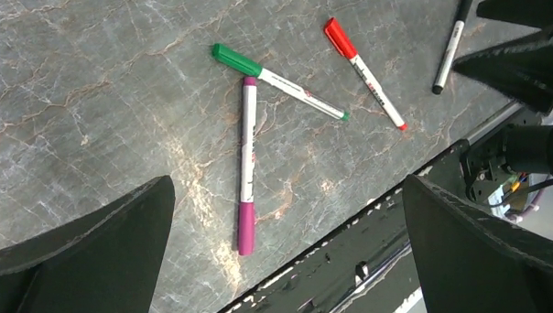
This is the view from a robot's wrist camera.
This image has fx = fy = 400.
What distance separates the point at <137, 77> from the camera? (Unit: millimetres)

279 mm.

depth from camera for the point at <475, 267>
(Unit: millimetres)

89 mm.

Need depth of the point at <257, 4> from the camera. (Unit: millimetres)

325 mm.

